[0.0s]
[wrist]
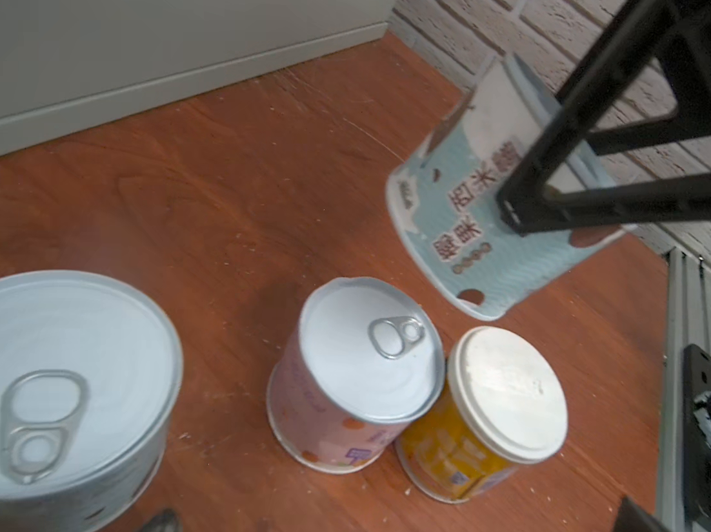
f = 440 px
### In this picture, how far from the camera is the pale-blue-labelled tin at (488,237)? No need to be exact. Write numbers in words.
Six inches

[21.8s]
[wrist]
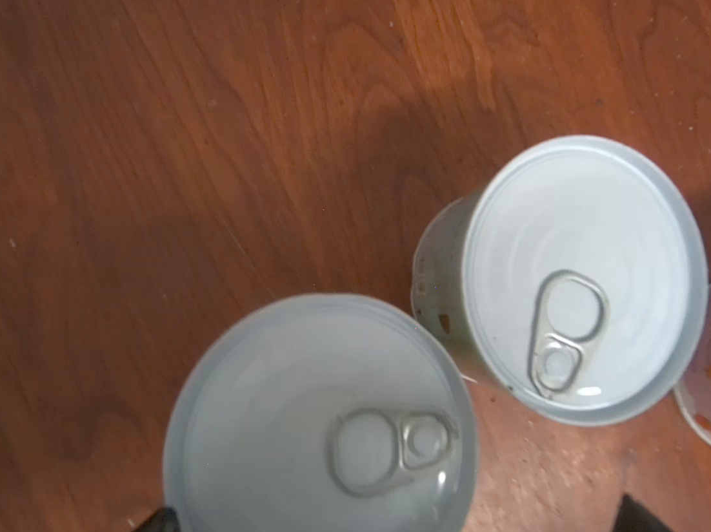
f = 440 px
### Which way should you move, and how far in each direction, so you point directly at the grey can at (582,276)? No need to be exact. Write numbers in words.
Two inches right, one inch up

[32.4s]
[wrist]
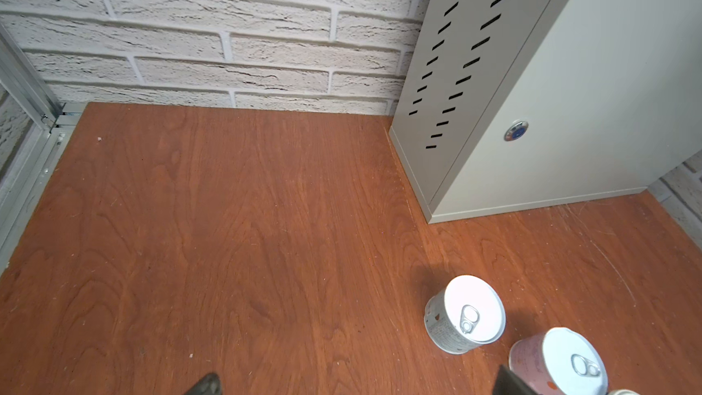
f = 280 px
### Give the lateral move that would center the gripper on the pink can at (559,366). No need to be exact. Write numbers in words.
Nine inches right

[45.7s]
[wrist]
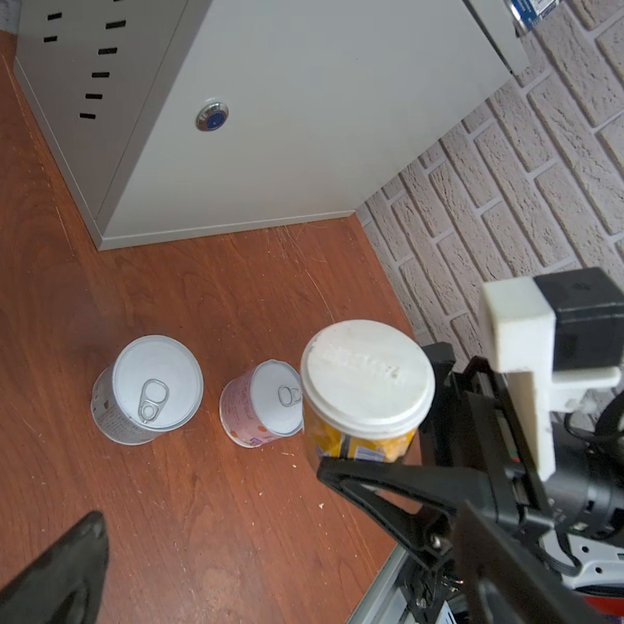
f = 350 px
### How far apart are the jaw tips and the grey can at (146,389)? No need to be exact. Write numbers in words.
Eight inches

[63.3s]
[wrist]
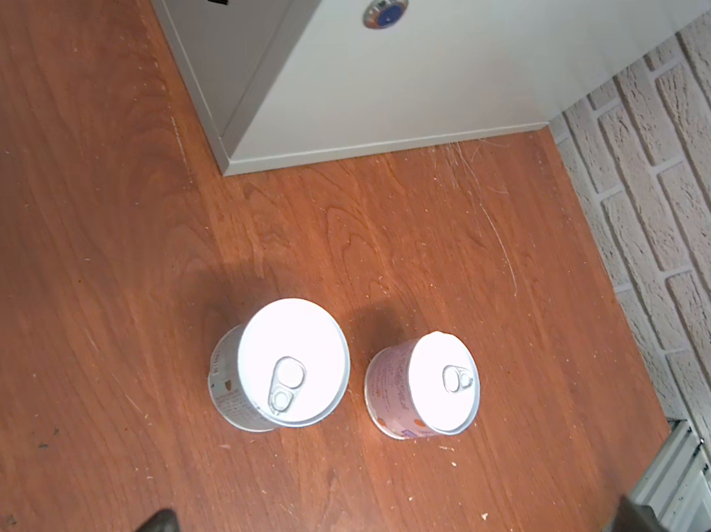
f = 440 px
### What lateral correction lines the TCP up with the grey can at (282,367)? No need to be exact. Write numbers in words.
Three inches left

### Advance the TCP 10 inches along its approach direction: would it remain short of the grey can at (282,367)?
No

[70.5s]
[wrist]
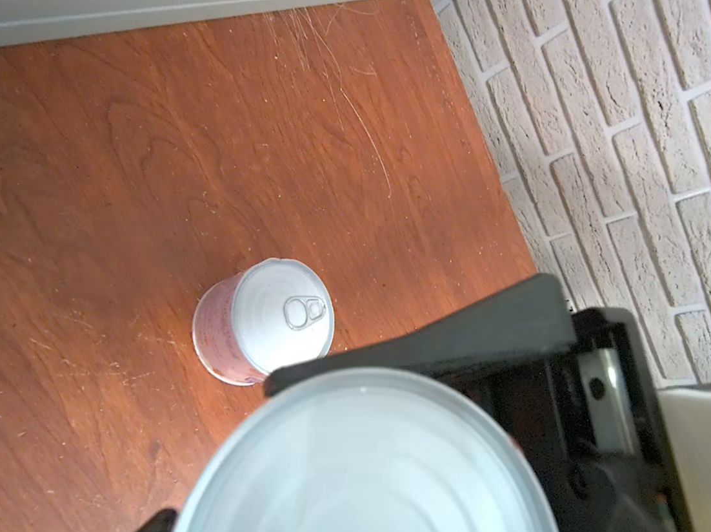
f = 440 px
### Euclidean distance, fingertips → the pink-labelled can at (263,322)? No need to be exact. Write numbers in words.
Eight inches

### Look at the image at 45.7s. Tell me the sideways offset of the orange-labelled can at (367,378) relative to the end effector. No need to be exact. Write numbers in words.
Two inches right

